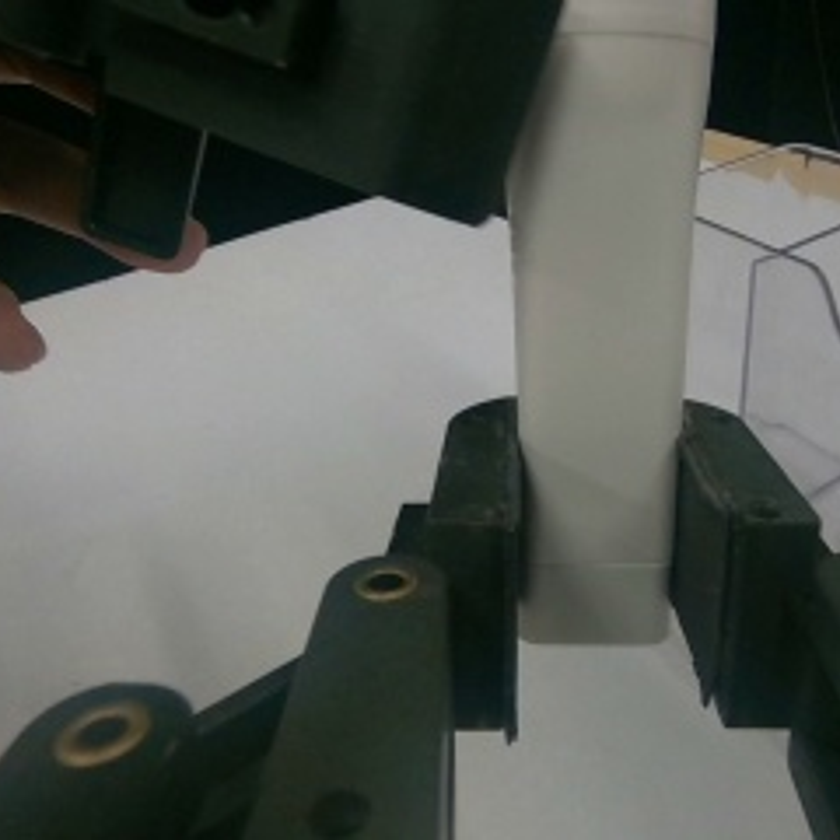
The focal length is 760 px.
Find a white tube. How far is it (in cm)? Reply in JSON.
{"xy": [610, 145], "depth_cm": 7.5}
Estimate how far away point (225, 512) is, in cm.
27.0
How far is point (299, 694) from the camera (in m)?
0.06
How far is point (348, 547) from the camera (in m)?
0.25
